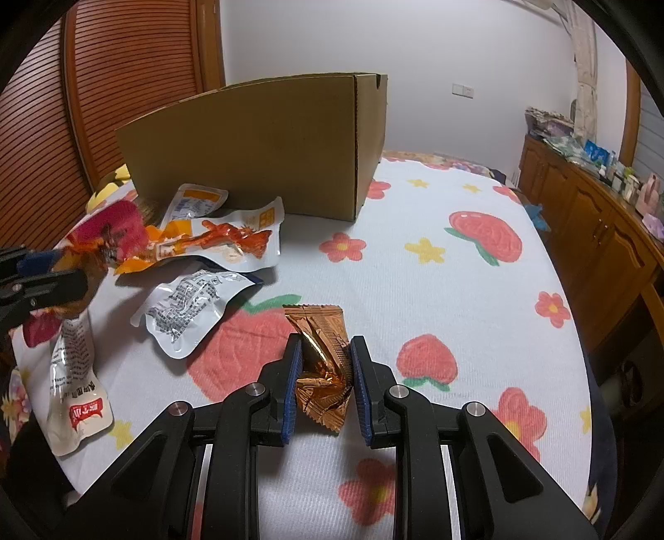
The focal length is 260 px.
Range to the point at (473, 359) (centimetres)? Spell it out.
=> twelve centimetres
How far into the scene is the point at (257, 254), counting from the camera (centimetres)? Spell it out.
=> seventeen centimetres
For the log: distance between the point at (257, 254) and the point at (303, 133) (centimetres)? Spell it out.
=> nine centimetres
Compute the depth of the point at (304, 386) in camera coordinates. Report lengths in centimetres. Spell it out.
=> ten centimetres
